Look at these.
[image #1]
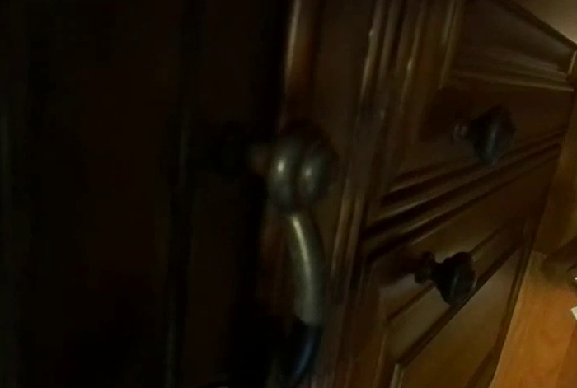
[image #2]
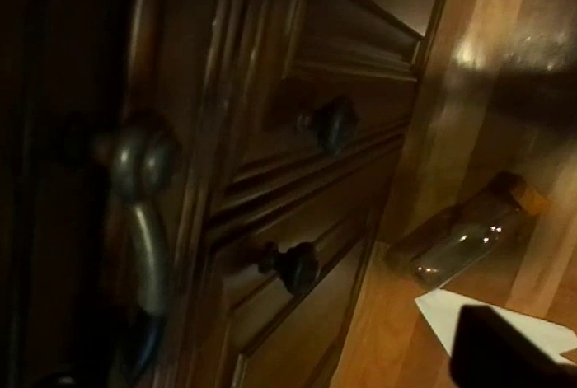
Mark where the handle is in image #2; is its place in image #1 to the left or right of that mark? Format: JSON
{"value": "right"}
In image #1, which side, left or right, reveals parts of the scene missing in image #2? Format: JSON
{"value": "left"}
